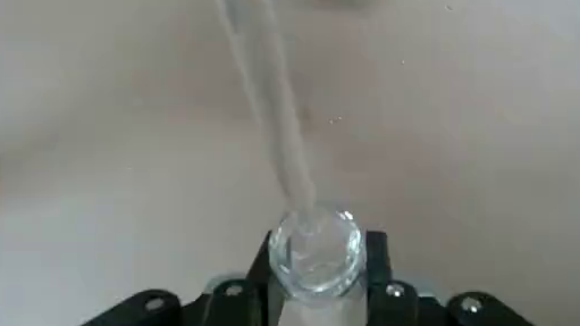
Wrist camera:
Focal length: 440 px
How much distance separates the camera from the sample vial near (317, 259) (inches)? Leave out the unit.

4.8

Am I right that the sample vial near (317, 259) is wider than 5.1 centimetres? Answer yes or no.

No.

